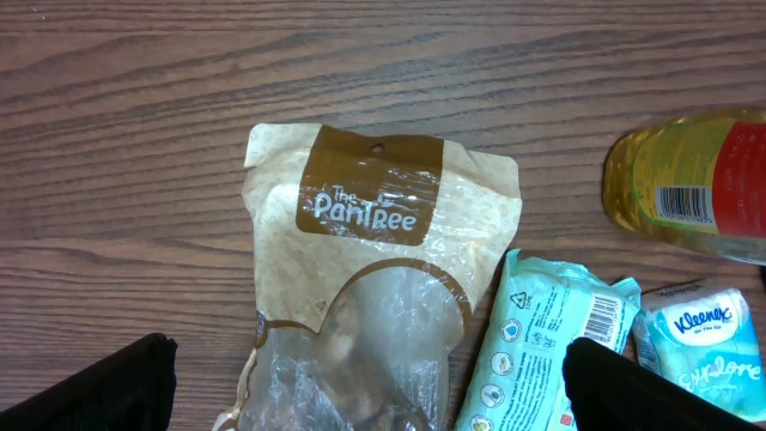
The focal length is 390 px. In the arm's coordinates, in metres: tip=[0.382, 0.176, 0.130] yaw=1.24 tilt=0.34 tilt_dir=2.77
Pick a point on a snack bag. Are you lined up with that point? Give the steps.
Snack bag: at (384, 213)
Going straight down, the gripper lands at: (378, 260)
Offset right in the image: about 0.004 m
Offset up in the image: about 0.026 m
Image right, in the arm's axes = (cos(yaw), sin(yaw)) = (cos(1.24), sin(1.24)) = (0.325, 0.946)
Image up, in the arm's axes = (-sin(yaw), cos(yaw)) = (-0.946, 0.325)
Move = offset right * image right + offset up * image up = 0.004 * (0.325, 0.946) + 0.026 * (-0.946, 0.325) = (-0.023, 0.012) m
New position = tip + move = (0.382, 0.176) + (-0.023, 0.012) = (0.359, 0.188) m
Distance to move = sqrt((-0.023)^2 + 0.012^2) = 0.026 m
Lined up (within 0.02 m)? 0.026 >= 0.02, so no
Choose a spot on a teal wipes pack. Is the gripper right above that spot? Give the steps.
Teal wipes pack: at (557, 305)
Going straight down, the gripper lands at: (378, 260)
Offset right in the image: about 0.099 m
Offset up in the image: about -0.025 m
Image right, in the arm's axes = (cos(yaw), sin(yaw)) = (cos(1.24), sin(1.24)) = (0.325, 0.946)
Image up, in the arm's axes = (-sin(yaw), cos(yaw)) = (-0.946, 0.325)
Move = offset right * image right + offset up * image up = 0.099 * (0.325, 0.946) + (-0.025) * (-0.946, 0.325) = (0.056, 0.086) m
New position = tip + move = (0.382, 0.176) + (0.056, 0.086) = (0.438, 0.262) m
Distance to move = sqrt(0.056^2 + 0.086^2) = 0.103 m
Lined up (within 0.02 m)? 0.103 >= 0.02, so no
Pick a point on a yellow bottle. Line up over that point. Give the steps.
Yellow bottle: at (685, 175)
Going straight down, the gripper lands at: (378, 260)
Offset right in the image: about 0.131 m
Offset up in the image: about 0.045 m
Image right, in the arm's axes = (cos(yaw), sin(yaw)) = (cos(1.24), sin(1.24)) = (0.325, 0.946)
Image up, in the arm's axes = (-sin(yaw), cos(yaw)) = (-0.946, 0.325)
Move = offset right * image right + offset up * image up = 0.131 * (0.325, 0.946) + 0.045 * (-0.946, 0.325) = (0.000, 0.139) m
New position = tip + move = (0.382, 0.176) + (0.000, 0.139) = (0.382, 0.315) m
Distance to move = sqrt(0.000^2 + 0.139^2) = 0.139 m
Lined up to begin with (within 0.02 m)? 0.139 >= 0.02, so no
